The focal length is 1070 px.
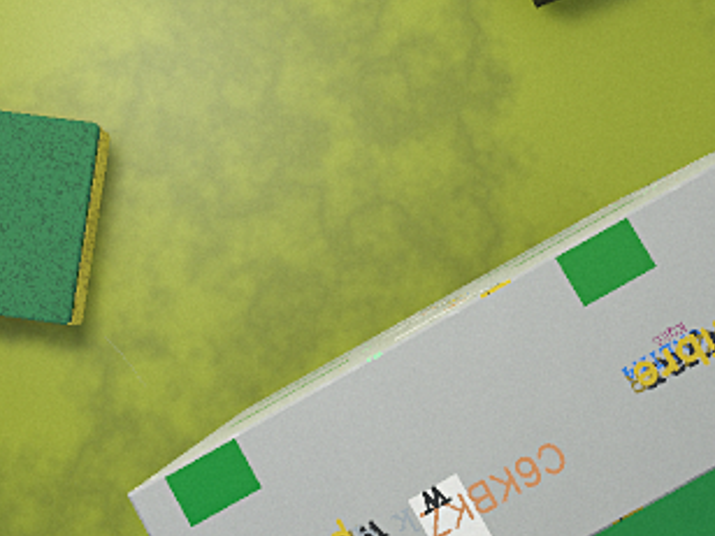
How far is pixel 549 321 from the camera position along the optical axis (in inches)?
10.09

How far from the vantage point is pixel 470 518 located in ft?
0.832

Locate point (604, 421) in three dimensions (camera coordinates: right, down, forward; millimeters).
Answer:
(57, 36, 255)

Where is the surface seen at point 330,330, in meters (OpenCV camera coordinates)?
(-0.014, 0.032, 0.543)

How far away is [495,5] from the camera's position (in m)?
0.553

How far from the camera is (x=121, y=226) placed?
0.546 m

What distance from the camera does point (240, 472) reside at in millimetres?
254

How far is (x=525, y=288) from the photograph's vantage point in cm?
25.7

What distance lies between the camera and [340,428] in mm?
255

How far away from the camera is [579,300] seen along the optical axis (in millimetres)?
257

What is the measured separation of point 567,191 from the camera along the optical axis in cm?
54.8
